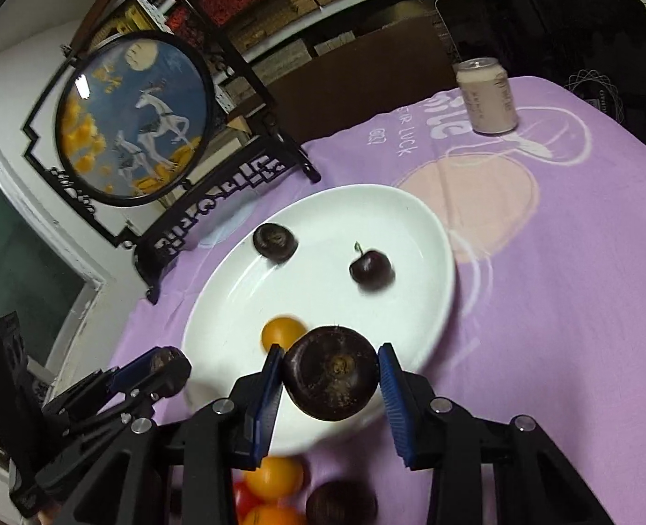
Prompt: Work out how far the spot at pixel (257, 347) is from the purple cloth at (572, 301). (Unit: millimeters) No need to be exact. Just the number.
Response: 249

Prompt: Range to the purple cloth at (572, 301) in millimeters? No need to be exact. Just the number.
Response: 128

Prompt: Give me the depth of the spot at pixel (476, 422). (Unit: millimeters) No need to be exact. Just the number.
Response: 66

Prompt: What's the distance to the spot at pixel (459, 76) from the camera position in millimeters? No need to be exact. Just the number.
Response: 261

